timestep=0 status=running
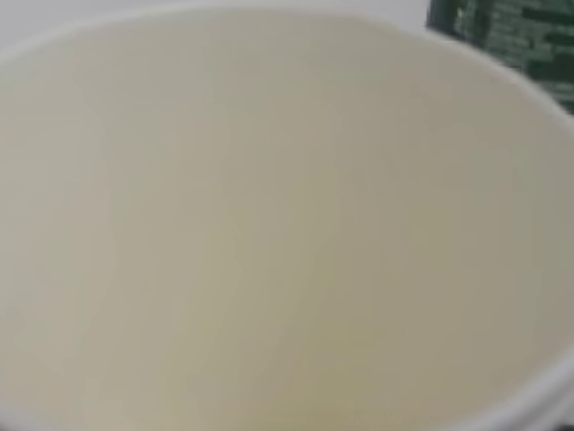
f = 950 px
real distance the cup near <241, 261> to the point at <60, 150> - 3 cm
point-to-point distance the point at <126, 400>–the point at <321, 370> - 3 cm
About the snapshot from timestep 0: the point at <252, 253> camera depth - 13 cm
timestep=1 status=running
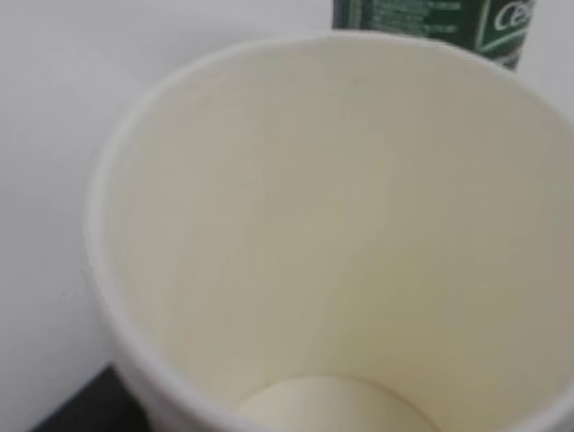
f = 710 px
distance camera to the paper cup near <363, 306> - 14 cm
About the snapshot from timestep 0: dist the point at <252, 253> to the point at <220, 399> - 3 cm
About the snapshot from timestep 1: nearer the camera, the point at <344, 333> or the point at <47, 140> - The point at <344, 333>
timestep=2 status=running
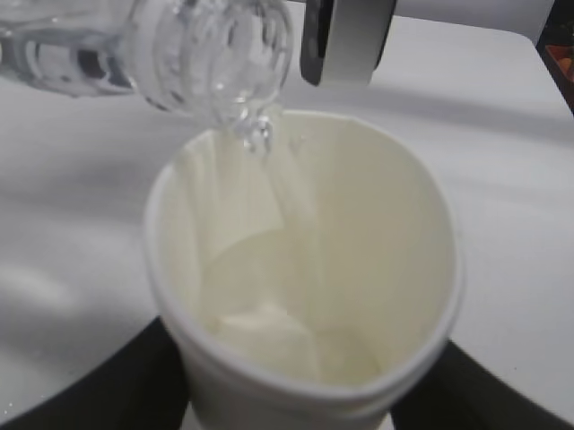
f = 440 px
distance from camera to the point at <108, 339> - 19 cm
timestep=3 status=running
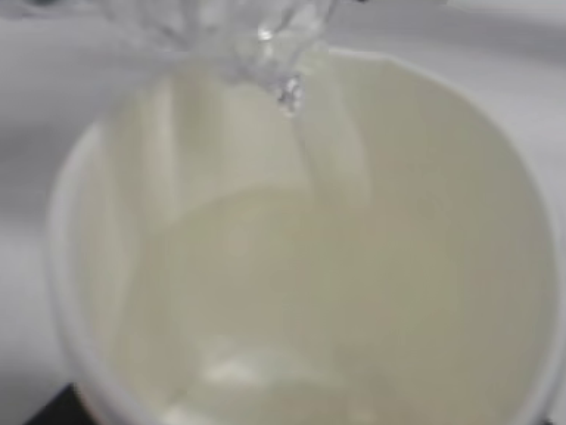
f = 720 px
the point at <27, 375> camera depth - 20 cm
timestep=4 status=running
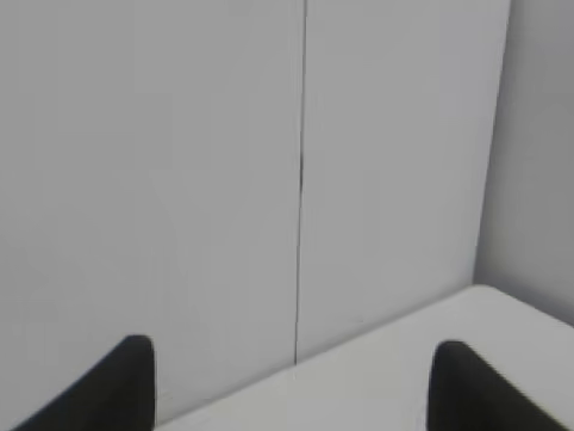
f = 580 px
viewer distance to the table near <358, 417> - 68 cm
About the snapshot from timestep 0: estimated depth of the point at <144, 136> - 12 cm
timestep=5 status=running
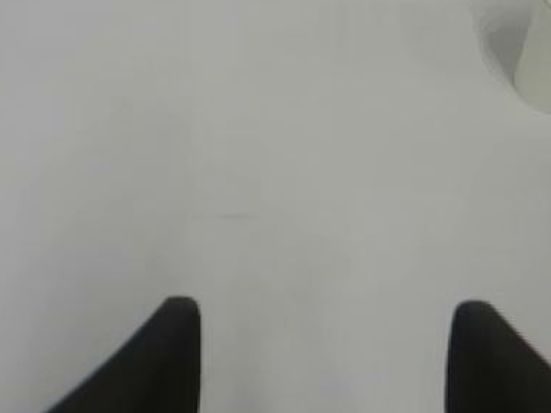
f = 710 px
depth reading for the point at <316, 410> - 35 cm
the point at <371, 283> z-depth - 38 cm
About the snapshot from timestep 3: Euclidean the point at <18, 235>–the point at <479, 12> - 28 cm
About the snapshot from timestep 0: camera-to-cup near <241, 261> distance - 14 cm
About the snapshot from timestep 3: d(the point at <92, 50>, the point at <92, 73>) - 2 cm
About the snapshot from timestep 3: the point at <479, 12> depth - 40 cm
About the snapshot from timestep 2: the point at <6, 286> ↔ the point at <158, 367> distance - 16 cm
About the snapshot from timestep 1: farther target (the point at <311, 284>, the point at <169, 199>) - The point at <311, 284>
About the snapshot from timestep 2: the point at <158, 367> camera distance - 8 cm
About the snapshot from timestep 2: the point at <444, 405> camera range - 7 cm
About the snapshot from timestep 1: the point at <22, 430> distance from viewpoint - 16 cm
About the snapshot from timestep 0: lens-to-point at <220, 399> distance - 15 cm
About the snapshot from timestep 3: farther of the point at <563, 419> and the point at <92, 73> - The point at <92, 73>
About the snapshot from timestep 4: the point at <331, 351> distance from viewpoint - 79 cm
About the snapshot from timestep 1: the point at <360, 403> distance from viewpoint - 15 cm
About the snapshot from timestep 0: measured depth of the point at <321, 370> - 14 cm
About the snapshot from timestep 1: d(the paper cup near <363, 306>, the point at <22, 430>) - 8 cm
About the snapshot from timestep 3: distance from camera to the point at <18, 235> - 24 cm
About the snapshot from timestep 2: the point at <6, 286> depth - 21 cm
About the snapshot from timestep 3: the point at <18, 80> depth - 31 cm
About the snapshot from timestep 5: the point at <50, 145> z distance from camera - 43 cm
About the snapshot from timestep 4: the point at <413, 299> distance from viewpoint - 90 cm
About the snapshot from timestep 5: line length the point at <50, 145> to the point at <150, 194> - 7 cm
